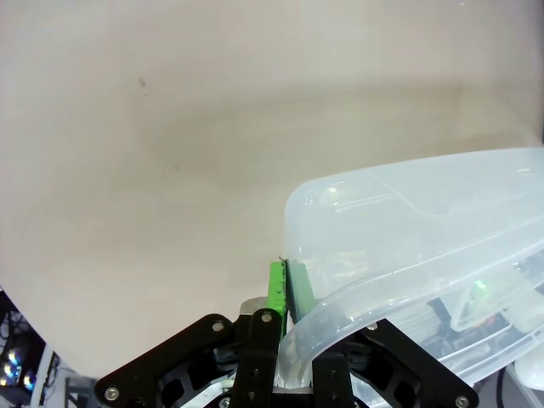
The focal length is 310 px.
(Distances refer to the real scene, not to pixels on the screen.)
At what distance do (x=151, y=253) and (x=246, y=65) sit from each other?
23.2cm

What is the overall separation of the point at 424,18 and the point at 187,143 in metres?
0.288

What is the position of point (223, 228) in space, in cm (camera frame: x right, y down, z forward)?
(-5.5, 2.2, 34.1)

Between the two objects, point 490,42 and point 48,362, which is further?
point 48,362

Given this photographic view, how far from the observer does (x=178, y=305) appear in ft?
1.267

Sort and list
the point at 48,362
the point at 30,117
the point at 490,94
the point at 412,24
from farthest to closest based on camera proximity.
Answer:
the point at 48,362, the point at 490,94, the point at 412,24, the point at 30,117

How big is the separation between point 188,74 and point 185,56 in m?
0.017

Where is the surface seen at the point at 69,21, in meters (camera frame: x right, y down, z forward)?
(-0.188, -0.173, 0.202)

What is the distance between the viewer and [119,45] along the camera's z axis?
0.227 meters

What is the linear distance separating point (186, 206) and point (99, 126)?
12.5cm

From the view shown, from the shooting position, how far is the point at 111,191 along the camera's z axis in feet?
0.961

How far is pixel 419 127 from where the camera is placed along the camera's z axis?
0.327m

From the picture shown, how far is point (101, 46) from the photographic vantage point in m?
0.223

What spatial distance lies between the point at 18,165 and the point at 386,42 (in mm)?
415

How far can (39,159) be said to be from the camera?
0.257 meters

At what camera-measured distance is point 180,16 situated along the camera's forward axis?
0.227 meters

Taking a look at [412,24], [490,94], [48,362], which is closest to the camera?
[412,24]

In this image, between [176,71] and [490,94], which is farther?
[490,94]

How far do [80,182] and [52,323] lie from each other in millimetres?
261

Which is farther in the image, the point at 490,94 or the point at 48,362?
the point at 48,362

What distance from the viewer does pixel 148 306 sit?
37.7 cm

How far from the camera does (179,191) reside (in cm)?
30.9

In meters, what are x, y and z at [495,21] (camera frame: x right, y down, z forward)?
(0.290, -0.243, 0.268)
